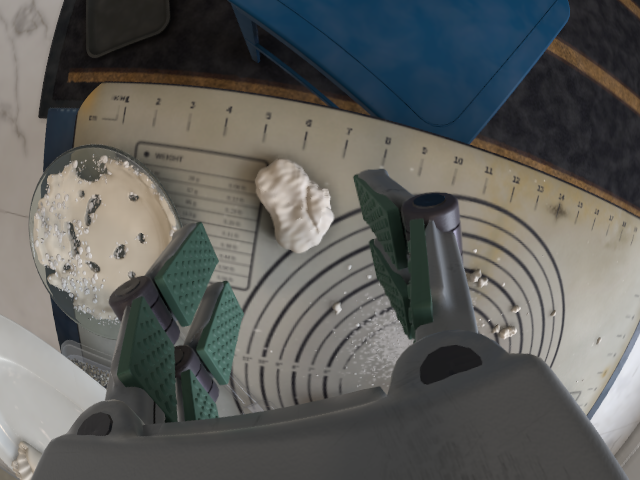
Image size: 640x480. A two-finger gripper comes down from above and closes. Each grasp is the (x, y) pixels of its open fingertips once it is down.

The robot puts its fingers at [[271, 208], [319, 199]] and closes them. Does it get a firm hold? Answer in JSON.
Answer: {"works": false, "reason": "too_narrow"}

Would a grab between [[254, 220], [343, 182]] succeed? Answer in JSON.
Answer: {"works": true}

